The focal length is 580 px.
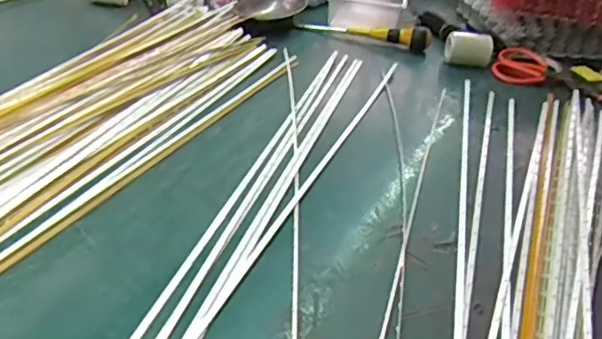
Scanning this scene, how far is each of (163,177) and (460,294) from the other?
31.8cm

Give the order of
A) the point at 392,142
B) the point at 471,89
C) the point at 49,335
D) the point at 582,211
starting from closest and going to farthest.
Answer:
the point at 49,335, the point at 582,211, the point at 392,142, the point at 471,89

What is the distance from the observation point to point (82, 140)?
1.995 ft

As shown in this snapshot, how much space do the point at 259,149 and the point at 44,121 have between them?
232 millimetres

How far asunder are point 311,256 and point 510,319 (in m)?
0.178

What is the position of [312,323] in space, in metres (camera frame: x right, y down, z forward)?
(0.010, 0.123, 0.464)

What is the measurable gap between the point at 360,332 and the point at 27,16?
825mm

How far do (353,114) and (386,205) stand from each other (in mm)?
197

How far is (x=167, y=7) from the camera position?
0.969 meters

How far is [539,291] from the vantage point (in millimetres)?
510

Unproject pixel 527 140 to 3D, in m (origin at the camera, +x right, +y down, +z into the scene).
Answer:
(0.287, -0.037, 0.734)

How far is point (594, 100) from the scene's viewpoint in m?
0.807

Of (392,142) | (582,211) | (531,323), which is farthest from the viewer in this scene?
(392,142)

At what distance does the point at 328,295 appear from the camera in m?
0.488

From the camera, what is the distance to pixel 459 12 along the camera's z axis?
113.5 cm

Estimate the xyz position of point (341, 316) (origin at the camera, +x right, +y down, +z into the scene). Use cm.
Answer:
(3.3, 11.9, 47.0)

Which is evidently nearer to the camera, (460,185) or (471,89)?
(460,185)

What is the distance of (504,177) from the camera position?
660 mm

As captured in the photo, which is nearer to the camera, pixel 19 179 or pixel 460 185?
pixel 19 179

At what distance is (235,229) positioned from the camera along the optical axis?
0.543m

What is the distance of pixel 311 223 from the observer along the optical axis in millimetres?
564

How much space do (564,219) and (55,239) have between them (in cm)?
50.1

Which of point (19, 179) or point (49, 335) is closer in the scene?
point (49, 335)
